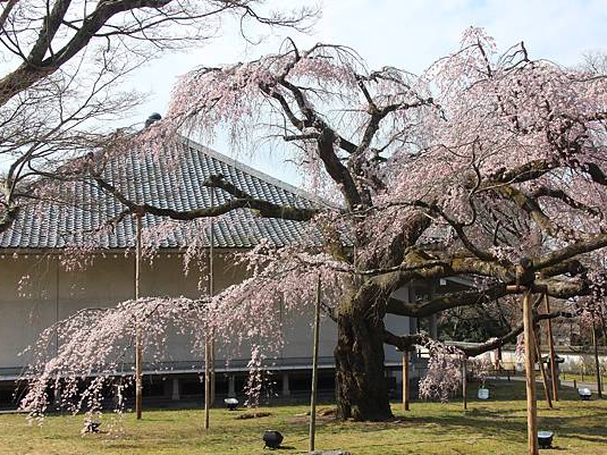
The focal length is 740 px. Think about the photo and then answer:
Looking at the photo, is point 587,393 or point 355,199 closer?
point 355,199

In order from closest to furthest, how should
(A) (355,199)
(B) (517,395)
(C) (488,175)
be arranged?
(C) (488,175)
(A) (355,199)
(B) (517,395)

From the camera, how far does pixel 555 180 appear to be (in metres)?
10.3

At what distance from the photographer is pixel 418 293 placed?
85.9 ft

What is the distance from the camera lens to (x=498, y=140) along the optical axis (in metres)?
9.71

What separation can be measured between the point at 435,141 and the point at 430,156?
2.65 ft

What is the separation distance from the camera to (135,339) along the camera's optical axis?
11209mm

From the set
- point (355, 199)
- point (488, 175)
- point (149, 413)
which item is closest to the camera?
point (488, 175)

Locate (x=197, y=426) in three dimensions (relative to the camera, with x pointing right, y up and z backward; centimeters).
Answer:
(-192, -361, -1346)

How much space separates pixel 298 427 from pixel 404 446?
113 inches

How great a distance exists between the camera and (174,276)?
1848 cm

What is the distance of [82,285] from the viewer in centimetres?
1791

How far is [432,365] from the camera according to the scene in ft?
39.0

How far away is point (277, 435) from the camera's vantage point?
10644 millimetres

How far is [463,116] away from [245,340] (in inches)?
383

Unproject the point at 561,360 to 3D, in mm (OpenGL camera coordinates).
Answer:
(7484, -3857, -21406)

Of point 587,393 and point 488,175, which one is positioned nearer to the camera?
point 488,175

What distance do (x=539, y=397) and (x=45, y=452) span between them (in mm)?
13047

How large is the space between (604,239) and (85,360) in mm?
6753

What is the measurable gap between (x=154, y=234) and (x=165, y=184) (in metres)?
5.80

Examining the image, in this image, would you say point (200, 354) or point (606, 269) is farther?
point (200, 354)

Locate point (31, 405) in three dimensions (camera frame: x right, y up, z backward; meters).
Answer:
(-3.52, -2.30, -9.58)

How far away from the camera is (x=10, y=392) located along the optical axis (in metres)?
17.3
